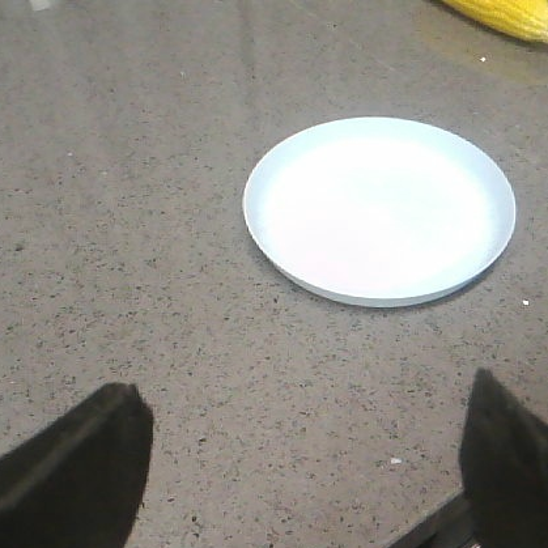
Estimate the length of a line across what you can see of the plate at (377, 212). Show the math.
Actual size ~ 17.9 cm
Edge pixels: (245, 212), (515, 212)
Size in pixels = 515 - 245 = 270 px
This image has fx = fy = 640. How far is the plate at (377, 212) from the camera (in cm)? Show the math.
Depth = focal length * actual size / size in pixels = 640 * 17.9 / 270 = 42.4 cm
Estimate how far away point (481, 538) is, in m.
0.11
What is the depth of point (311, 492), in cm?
31.6
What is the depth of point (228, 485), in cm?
32.0
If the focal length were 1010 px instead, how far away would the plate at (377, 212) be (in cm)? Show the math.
Depth = focal length * actual size / size in pixels = 1010 * 17.9 / 270 = 67.0 cm
